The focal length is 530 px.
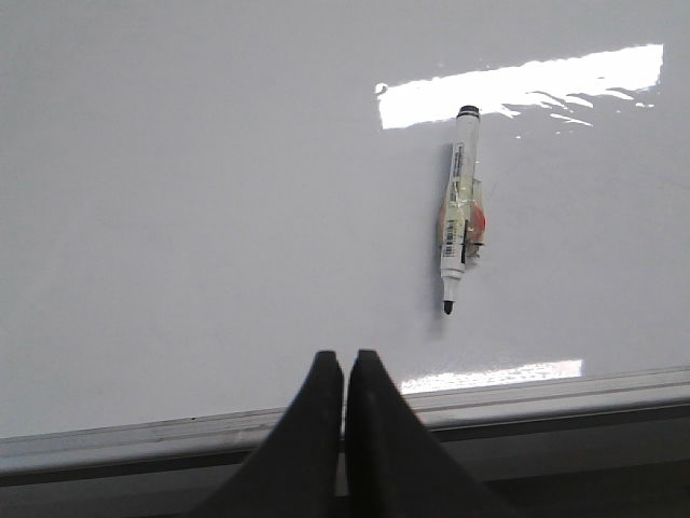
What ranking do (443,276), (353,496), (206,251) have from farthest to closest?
1. (206,251)
2. (443,276)
3. (353,496)

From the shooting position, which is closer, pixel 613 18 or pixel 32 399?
pixel 32 399

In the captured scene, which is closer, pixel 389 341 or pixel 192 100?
pixel 389 341

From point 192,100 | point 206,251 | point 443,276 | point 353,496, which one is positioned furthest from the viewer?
point 192,100

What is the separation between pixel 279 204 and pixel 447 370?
15.0cm

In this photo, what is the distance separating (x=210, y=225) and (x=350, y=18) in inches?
7.22

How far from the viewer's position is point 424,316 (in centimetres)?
32.8

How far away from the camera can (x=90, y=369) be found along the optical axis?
0.33m

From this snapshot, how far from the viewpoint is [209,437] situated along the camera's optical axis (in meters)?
0.30

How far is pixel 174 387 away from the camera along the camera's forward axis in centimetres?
32.0

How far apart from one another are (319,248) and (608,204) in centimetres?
18.8

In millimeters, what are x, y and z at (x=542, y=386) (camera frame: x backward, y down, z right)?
(-313, 87, 115)

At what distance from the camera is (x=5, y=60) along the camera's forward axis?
0.40 meters

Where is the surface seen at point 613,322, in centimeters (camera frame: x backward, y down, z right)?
(-32.4, 5.1, 16.2)

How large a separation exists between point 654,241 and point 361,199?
0.611 ft

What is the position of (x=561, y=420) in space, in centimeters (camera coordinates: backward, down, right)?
(-30.9, 10.5, 12.4)

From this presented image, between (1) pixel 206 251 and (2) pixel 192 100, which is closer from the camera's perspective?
(1) pixel 206 251

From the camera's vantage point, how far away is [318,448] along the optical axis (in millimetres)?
76

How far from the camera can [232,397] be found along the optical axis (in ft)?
1.04

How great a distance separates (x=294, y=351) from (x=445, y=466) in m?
0.26

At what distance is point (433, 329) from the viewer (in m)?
0.33

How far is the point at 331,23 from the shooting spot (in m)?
0.39

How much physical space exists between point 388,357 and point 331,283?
5.8 centimetres
